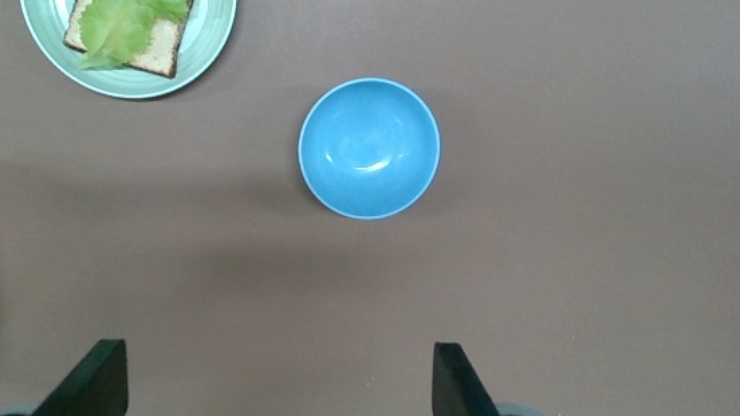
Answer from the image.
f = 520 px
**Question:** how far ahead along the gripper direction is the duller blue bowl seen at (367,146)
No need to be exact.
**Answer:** 37cm

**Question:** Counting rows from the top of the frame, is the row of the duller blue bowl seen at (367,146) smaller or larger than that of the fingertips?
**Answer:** Smaller

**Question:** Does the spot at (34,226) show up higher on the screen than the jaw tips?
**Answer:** Yes

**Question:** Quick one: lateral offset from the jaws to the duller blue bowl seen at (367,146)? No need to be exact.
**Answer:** Right: 6cm

